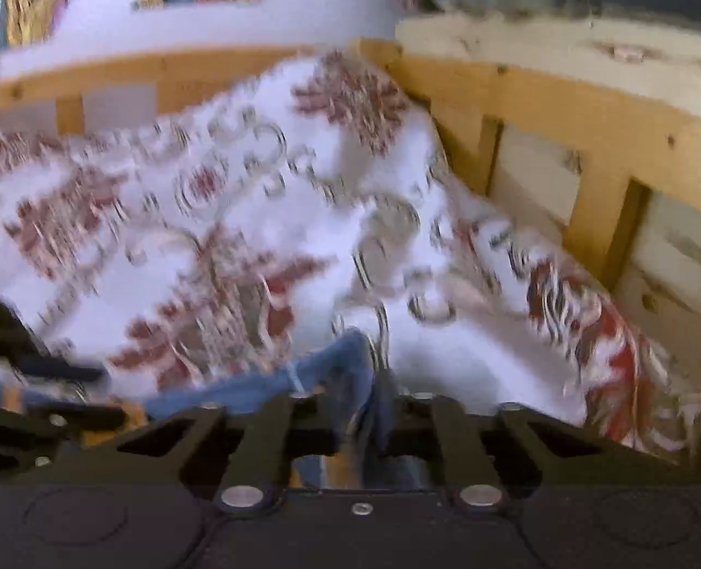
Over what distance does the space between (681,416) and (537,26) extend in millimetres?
373

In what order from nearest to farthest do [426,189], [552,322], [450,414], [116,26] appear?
[450,414]
[552,322]
[426,189]
[116,26]

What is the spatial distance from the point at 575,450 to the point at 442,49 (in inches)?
21.84

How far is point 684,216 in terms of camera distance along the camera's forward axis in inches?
7.94

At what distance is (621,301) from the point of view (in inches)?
10.41

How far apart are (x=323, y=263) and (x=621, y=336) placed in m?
0.183

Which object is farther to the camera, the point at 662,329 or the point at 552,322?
the point at 662,329

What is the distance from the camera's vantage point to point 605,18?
23.0 cm

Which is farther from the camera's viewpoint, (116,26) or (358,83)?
(116,26)

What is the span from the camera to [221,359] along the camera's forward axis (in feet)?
0.796

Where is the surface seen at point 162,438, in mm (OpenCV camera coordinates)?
(-38, 31, 72)

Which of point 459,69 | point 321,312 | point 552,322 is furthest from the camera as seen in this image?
point 459,69

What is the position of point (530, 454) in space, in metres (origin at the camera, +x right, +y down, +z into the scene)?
(0.033, 0.032, 0.066)

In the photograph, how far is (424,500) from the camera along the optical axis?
0.055m

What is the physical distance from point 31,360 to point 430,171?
1.119 feet

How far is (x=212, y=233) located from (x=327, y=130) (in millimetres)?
162

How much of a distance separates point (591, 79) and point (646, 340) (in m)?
0.247

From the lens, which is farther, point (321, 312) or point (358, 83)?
point (358, 83)

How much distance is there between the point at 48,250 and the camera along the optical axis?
0.333 metres

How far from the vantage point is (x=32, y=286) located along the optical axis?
1.005 ft

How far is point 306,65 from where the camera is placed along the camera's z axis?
1.581 ft

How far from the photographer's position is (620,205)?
0.232 metres

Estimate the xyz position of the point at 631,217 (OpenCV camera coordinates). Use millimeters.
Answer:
(199, -47, 237)
